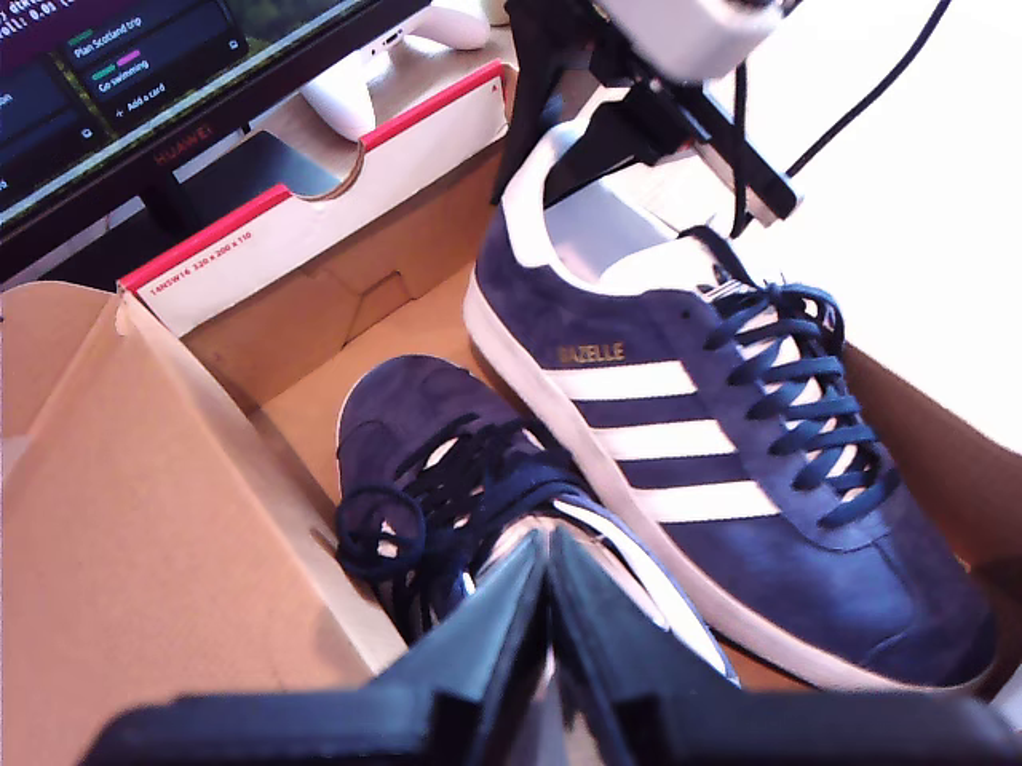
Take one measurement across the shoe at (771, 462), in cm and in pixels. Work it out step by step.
True size ~ 25.4 cm
Edge pixels: (518, 174), (968, 686)
Size in the image = sqrt((968 - 518)**2 + (686 - 174)**2) = 682 px
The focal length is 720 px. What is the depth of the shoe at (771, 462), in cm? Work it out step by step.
Depth = focal length * true size / size in the image = 720 * 25.4 / 682 = 26.8 cm
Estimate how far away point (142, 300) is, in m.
0.310
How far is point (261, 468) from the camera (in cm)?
26.6
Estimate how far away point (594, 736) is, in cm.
8.7
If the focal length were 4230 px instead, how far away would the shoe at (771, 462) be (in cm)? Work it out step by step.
Depth = focal length * true size / size in the image = 4230 * 25.4 / 682 = 157.5 cm
